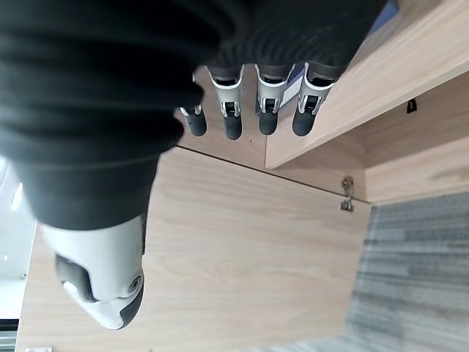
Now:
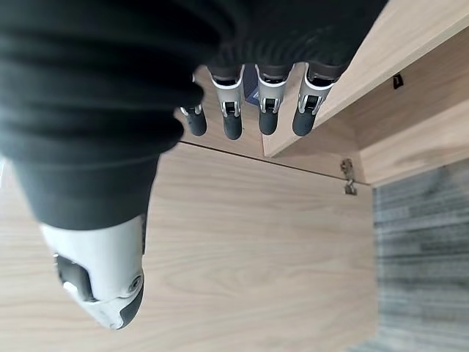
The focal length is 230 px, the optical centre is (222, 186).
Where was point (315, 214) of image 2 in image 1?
[307, 225]
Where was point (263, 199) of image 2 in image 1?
[257, 205]
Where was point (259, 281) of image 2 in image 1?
[244, 277]
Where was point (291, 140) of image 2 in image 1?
[288, 156]
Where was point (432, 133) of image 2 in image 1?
[436, 163]
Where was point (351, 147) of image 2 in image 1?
[357, 164]
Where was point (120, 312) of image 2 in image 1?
on the gripper
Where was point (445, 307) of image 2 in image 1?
[422, 331]
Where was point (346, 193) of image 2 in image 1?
[342, 209]
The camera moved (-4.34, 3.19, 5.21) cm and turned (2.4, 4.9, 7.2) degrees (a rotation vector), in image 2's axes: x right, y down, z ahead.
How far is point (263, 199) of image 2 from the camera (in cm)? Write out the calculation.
Same point in image 1: (257, 205)
Lens distortion: small
Corrected for the turn = (257, 205) rotated by (-2.4, -4.9, -7.2) degrees = (240, 211)
Disparity in x = 240 − 263 = -23 px
Pixels from centre = 240 − 222 = 18 px
Depth = (focal length × move right − pixels from centre × move ahead) ÷ disparity = (230 × (-4.34) − 18 × 5.21) ÷ (-23) = (-998.2 − 93.78) ÷ (-23) = -1091.98 ÷ (-23) = 47.5 cm
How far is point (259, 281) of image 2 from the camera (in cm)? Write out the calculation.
Same point in image 1: (244, 277)
Lens distortion: small
Corrected for the turn = (244, 277) rotated by (-2.4, -4.9, -7.2) degrees = (236, 285)
Disparity in x = 236 − 259 = -23 px
Pixels from centre = 236 − 222 = 14 px
Depth = (focal length × move right − pixels from centre × move ahead) ÷ disparity = (230 × (-4.34) − 14 × 5.21) ÷ (-23) = (-998.2 − 72.94) ÷ (-23) = -1071.14 ÷ (-23) = 46.6 cm
